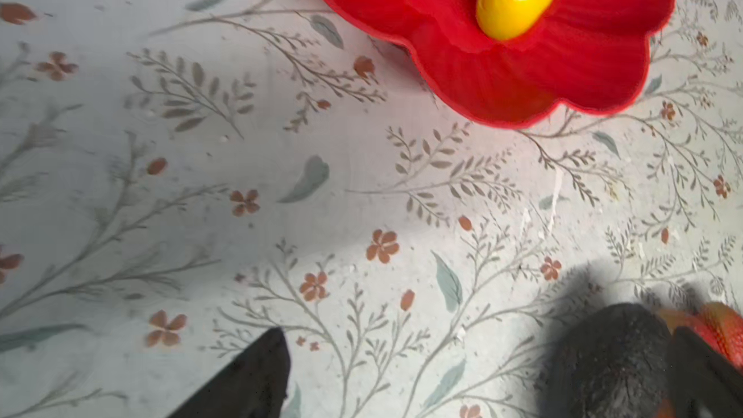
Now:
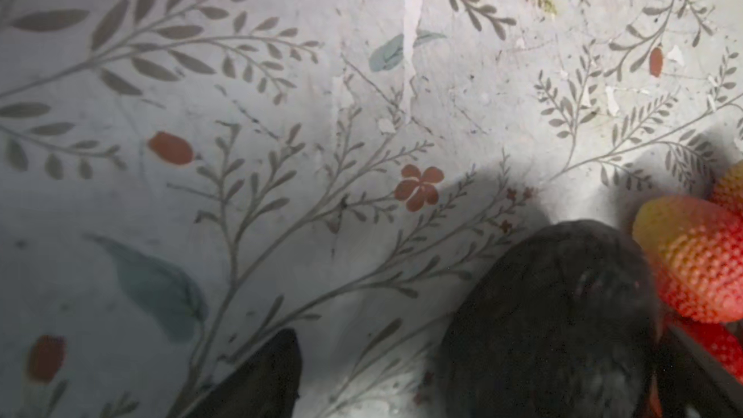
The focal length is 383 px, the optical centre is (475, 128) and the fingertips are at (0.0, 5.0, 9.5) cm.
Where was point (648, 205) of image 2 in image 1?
[660, 311]
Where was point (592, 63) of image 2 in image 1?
[633, 228]
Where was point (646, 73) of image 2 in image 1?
[659, 240]
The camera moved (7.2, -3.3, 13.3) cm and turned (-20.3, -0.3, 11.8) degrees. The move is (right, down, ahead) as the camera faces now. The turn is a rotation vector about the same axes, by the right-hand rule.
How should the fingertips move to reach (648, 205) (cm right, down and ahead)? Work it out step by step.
In image 1: (660, 311)
Lens distortion: small, but non-square pixels can throw off triangulation
Depth by eye ≈ 13.4 cm
Right of the camera ≈ 6.1 cm
Down from the camera ≈ 2.5 cm
From the fingertips = (right, down, depth) - fingertips = (6.1, 2.5, 13.4) - (0.0, 5.0, 9.5) = (6.1, -2.5, 3.9) cm
If I closed now, would that point be between the fingertips? no
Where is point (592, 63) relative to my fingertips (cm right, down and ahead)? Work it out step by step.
In image 1: (633, 228)
Lens distortion: small
Corrected for the turn = (633, 228) rotated by (20.3, 0.3, -11.8) degrees = (636, 57)
Disparity in x = 636 - 592 = 44 px
Pixels from centre = 636 - 475 = 161 px
Depth = (focal length × move right - pixels from centre × move ahead) / disparity = (383 × 7.2 - 161 × 13.3) / 44 = (2757.6 - 2141.3) / 44 = 616.3 / 44 = 14.0 cm
Right of the camera ≈ 4.3 cm
Down from the camera ≈ -2.2 cm
From the fingertips = (right, down, depth) - fingertips = (4.3, -2.2, 14.0) - (0.0, 5.0, 9.5) = (4.3, -7.2, 4.5) cm
If I closed now, would that point be between the fingertips? no
